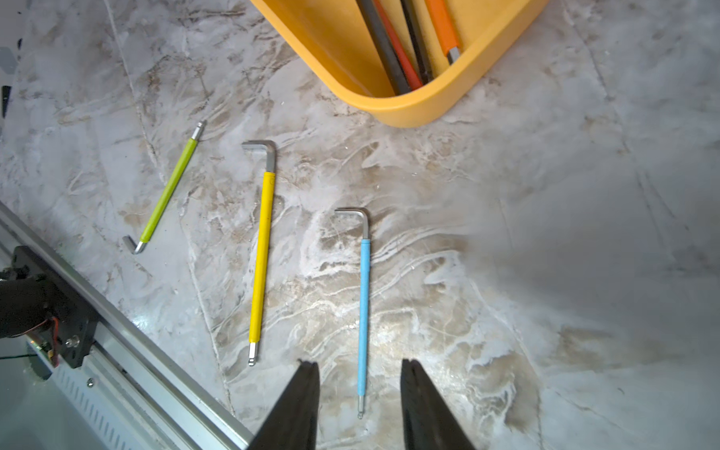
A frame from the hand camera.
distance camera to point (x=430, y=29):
18.8 centimetres
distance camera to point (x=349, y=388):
20.9 centimetres
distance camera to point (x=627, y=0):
15.4 centimetres
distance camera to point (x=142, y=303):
29.8 centimetres
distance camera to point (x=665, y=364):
14.5 centimetres
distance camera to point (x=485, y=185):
17.8 centimetres
